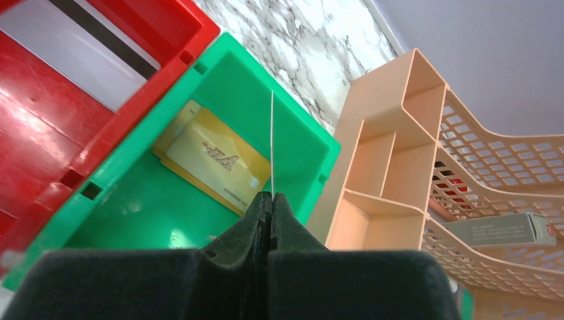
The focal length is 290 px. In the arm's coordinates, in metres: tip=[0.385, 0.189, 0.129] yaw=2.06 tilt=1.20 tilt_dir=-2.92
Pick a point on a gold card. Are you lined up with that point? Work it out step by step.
Gold card: pixel (208, 150)
Where the gripper would land if lowered straight down: (204, 211)
Offset right in the image ~ -0.001 m
Offset up in the image ~ 0.051 m
Image right, in the arm's axes = (cos(yaw), sin(yaw)) = (cos(2.06), sin(2.06)) = (-0.470, 0.883)
Image up, in the arm's axes = (-sin(yaw), cos(yaw)) = (-0.883, -0.470)
Move = offset right * image right + offset up * image up = -0.001 * (-0.470, 0.883) + 0.051 * (-0.883, -0.470) = (-0.045, -0.025) m
New position = tip + move = (0.385, 0.189) + (-0.045, -0.025) = (0.340, 0.164) m
Length of the move = sqrt((-0.045)**2 + (-0.025)**2) = 0.051 m
Lined up (within 0.02 m)? 0.051 >= 0.02, so no
